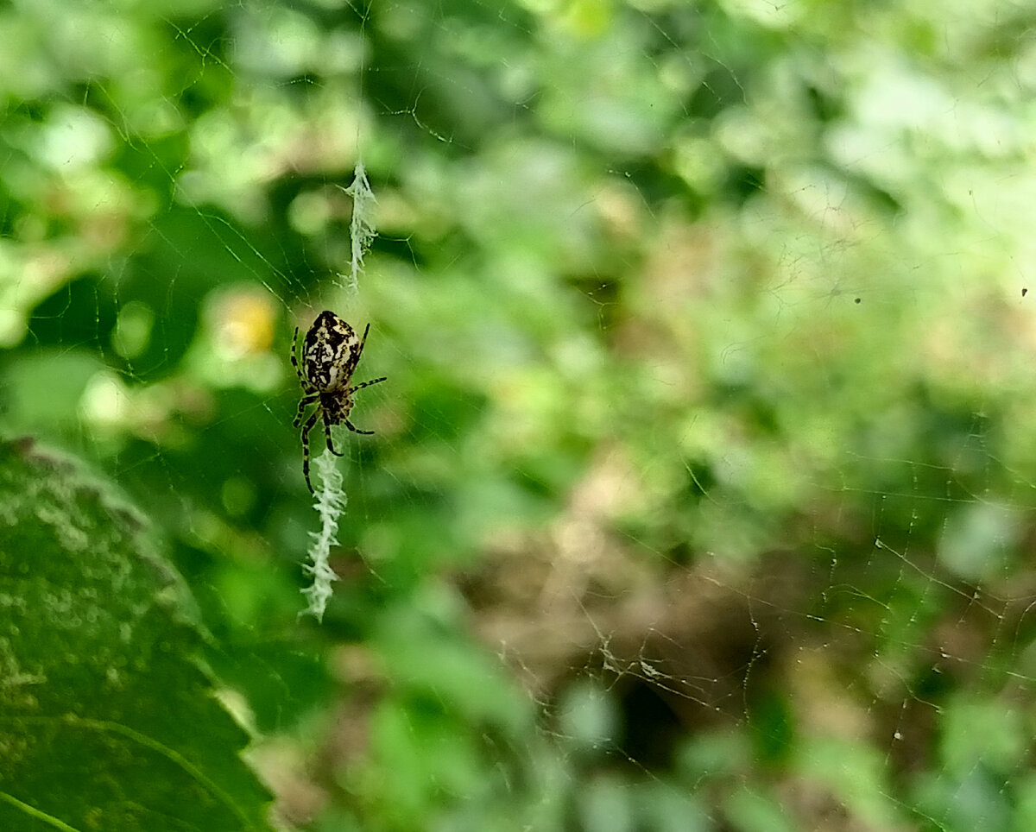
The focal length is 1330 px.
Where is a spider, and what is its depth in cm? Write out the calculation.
Pixel: (328, 377)
Edge pixels: (314, 491), (332, 313)
Span in the image = √((332 - 314)² + (491 - 313)²) = 179 px
True span ≈ 1.8 cm
Depth = focal length × true span / span in the image = 1330 × 1.8 / 179 = 13.4 cm
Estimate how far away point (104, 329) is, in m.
0.117
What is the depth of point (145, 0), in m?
0.117
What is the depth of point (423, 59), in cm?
12.2
